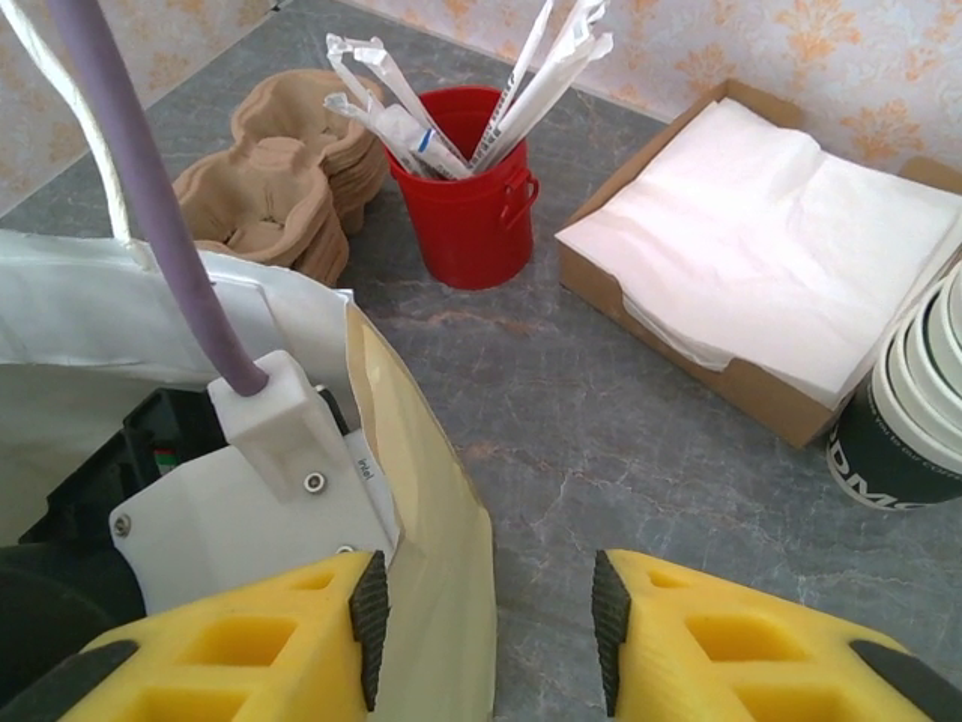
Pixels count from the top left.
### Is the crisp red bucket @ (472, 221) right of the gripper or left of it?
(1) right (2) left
(2)

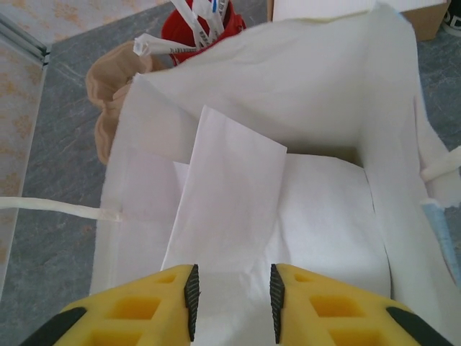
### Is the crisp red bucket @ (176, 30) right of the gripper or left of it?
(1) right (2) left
(2)

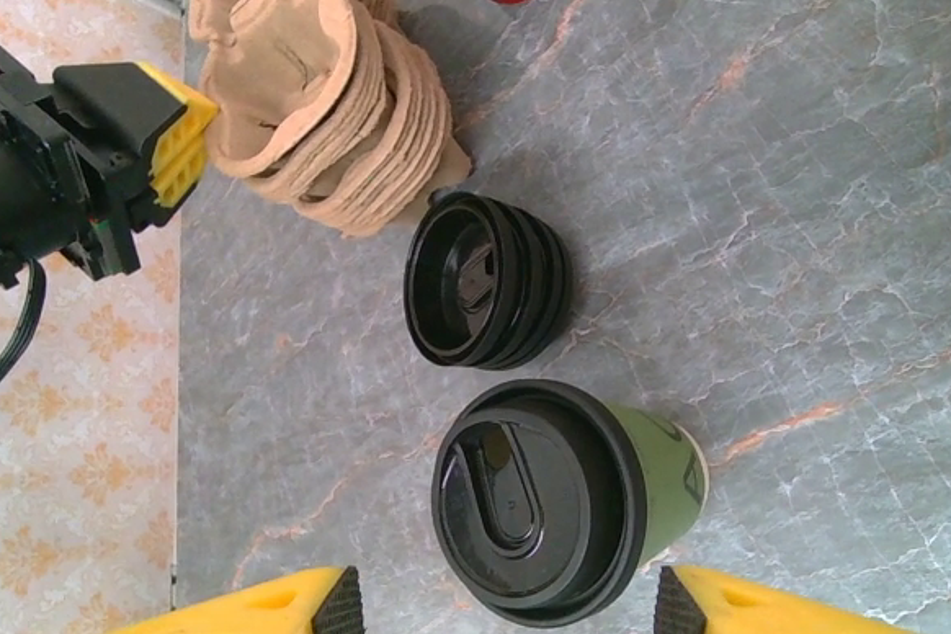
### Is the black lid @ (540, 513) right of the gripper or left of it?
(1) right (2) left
(1)

